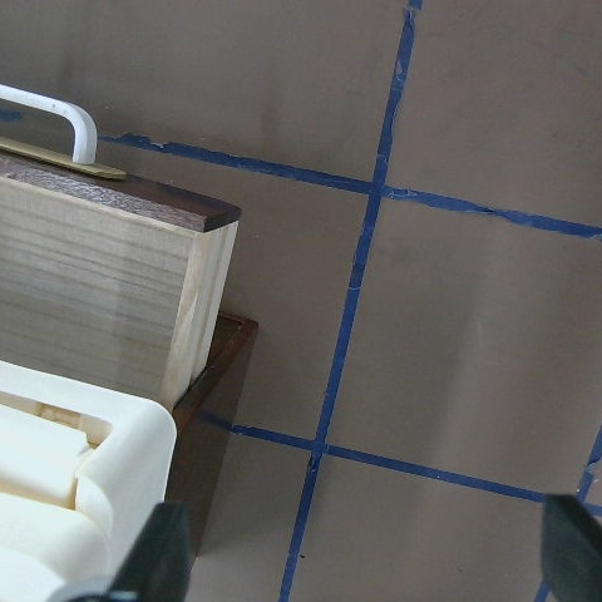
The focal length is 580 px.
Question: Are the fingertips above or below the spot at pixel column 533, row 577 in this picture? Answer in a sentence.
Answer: In the picture, the fingertips are above the spot at pixel column 533, row 577.

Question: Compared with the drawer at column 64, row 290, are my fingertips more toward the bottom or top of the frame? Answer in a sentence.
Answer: The fingertips are nearer the bottom of the frame than the drawer at column 64, row 290.

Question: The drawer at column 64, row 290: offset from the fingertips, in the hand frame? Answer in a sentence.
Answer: The hand-frame displacement from the fingertips to the drawer at column 64, row 290 is 0.181 metres to the left, 0.045 metres up and 0.231 metres forward.

